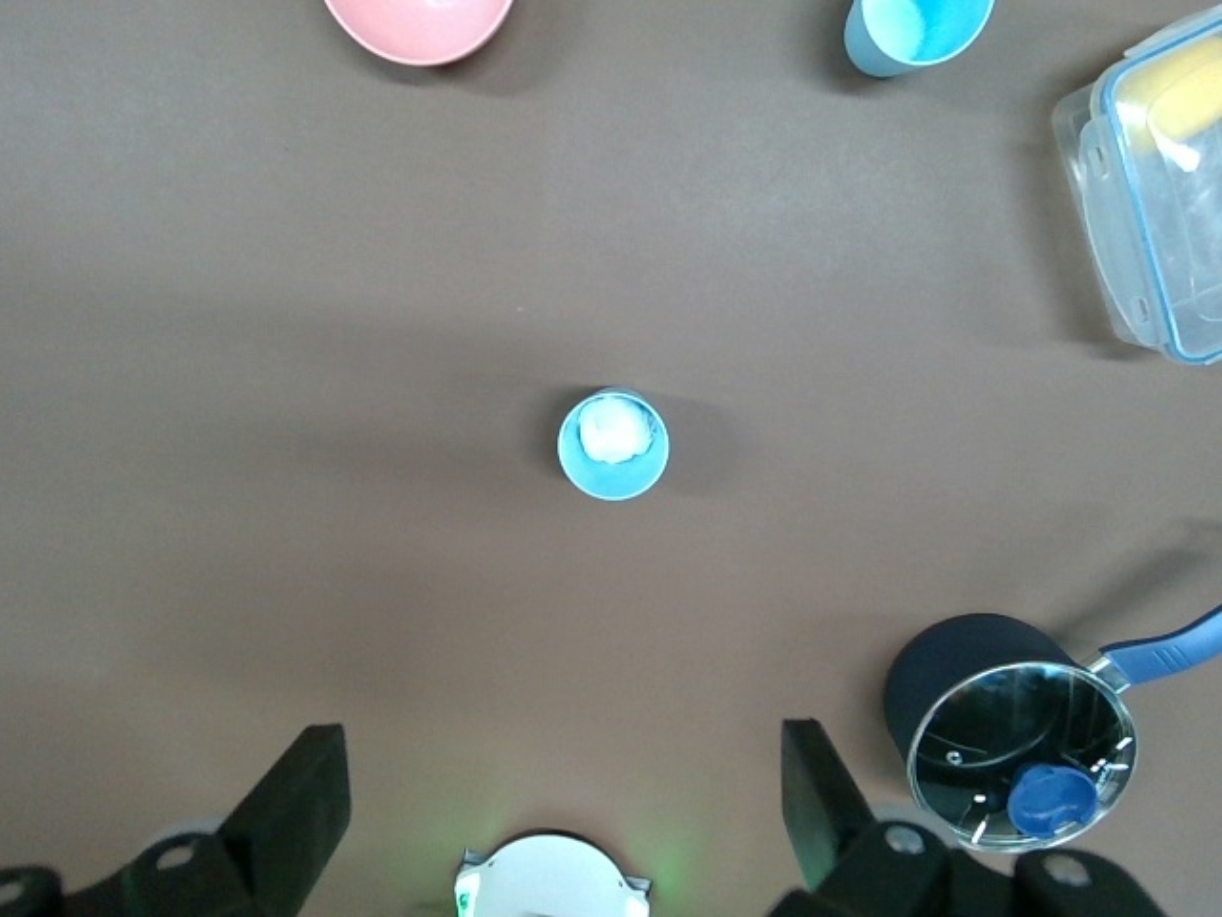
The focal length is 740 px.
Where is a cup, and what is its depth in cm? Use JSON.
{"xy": [892, 37], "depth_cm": 49.2}
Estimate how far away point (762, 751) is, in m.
0.661
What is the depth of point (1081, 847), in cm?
67.1
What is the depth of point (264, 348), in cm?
57.7
